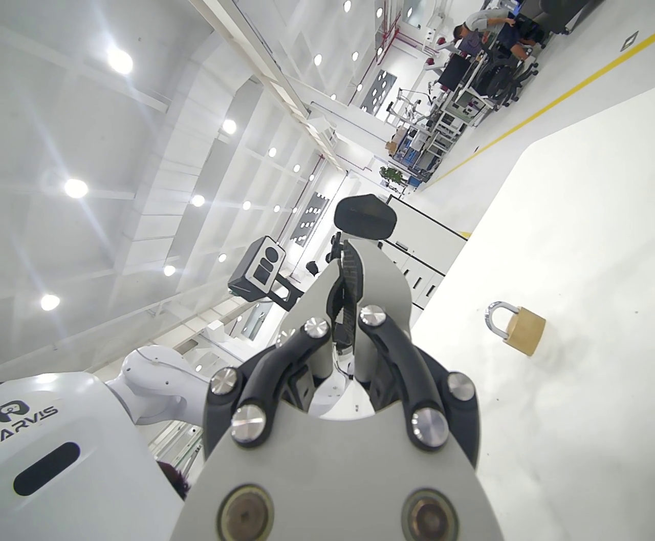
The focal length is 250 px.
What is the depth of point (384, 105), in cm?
616.8
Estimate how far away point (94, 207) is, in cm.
283.0
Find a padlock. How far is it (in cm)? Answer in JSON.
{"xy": [526, 327], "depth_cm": 25.4}
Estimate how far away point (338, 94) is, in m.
5.820
